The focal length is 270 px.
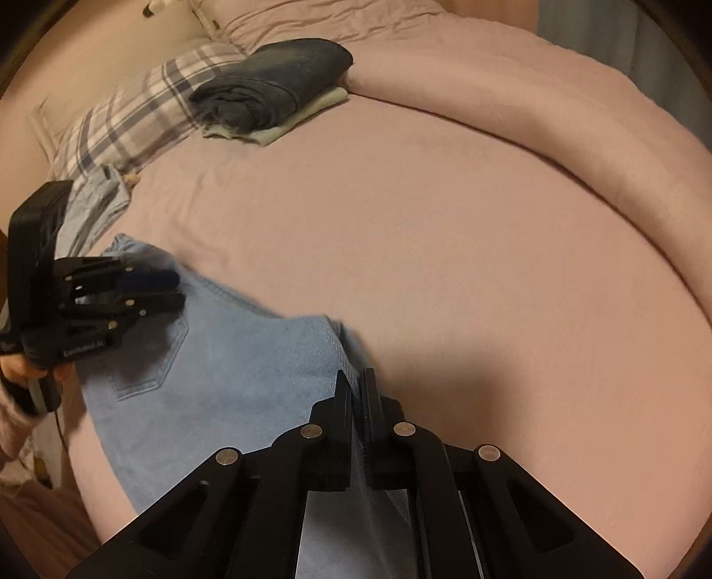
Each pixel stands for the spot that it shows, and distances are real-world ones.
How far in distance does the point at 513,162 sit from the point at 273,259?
272mm

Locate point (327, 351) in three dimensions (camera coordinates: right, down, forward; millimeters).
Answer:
(-15, 27, 155)

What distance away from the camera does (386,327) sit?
0.576 ft

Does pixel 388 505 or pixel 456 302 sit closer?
pixel 388 505

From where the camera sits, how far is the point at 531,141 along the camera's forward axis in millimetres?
224

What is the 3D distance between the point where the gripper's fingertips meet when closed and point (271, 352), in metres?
0.064

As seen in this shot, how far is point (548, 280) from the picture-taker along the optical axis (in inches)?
6.82

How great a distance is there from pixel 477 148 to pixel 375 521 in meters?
0.353

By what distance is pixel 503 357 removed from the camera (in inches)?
6.09

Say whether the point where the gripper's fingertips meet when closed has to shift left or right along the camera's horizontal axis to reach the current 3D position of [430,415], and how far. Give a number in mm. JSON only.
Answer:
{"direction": "right", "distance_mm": 42}

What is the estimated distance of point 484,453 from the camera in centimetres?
6.6

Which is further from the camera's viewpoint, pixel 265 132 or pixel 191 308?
pixel 265 132

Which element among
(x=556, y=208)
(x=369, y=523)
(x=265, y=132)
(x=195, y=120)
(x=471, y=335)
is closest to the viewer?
(x=369, y=523)

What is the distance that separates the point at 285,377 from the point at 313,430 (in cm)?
8.2

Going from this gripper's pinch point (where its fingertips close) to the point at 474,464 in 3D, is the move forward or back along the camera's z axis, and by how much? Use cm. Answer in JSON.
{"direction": "back", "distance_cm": 6.5}

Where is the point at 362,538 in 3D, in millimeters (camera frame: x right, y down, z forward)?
(4, 126, 108)

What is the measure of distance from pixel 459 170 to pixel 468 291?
0.472 feet

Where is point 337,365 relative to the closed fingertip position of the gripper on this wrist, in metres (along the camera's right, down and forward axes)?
(-0.011, -0.002, 0.021)

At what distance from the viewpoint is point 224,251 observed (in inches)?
9.06

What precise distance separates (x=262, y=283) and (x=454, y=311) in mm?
143

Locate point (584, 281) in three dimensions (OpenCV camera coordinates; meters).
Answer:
(0.188, -0.018, 0.166)

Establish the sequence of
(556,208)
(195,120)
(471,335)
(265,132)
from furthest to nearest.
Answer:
(195,120)
(265,132)
(556,208)
(471,335)

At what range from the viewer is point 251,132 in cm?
32.8

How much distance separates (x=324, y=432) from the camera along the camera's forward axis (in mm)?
79

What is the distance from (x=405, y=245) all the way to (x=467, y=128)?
221mm

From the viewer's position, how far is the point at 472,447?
132 millimetres

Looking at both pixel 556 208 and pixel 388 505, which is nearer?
pixel 388 505
